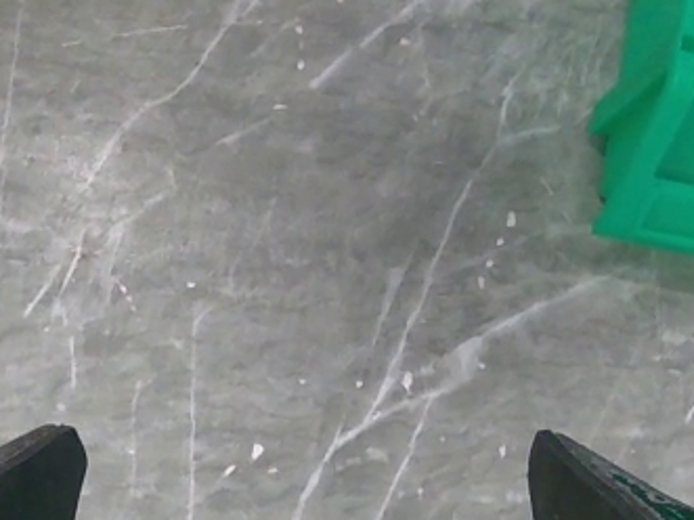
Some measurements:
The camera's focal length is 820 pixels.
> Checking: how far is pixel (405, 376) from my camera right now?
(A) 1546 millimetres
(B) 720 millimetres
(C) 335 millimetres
C
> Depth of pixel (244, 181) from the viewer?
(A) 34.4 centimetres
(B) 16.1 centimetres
A
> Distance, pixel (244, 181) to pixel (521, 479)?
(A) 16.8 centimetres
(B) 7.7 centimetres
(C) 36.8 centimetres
A
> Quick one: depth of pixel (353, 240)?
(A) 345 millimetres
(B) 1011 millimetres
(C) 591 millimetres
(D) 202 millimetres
A
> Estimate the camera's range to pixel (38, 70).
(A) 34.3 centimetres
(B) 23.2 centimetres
A
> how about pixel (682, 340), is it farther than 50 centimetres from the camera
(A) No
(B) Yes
A
